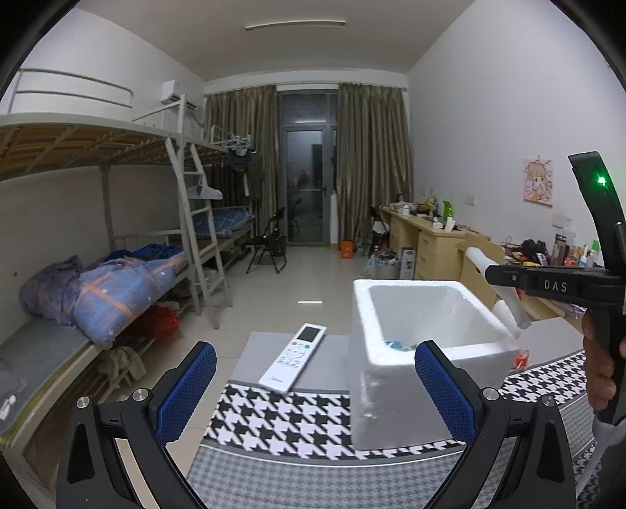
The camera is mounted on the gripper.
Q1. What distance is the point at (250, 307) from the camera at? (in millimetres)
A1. Approximately 2102 mm.

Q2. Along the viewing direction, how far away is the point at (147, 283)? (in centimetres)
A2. Approximately 103.0 cm.

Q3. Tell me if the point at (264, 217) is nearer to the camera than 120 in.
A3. No.

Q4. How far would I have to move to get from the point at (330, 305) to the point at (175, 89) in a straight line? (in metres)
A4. Approximately 3.287 m.

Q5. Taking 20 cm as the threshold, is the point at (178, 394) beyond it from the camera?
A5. No.

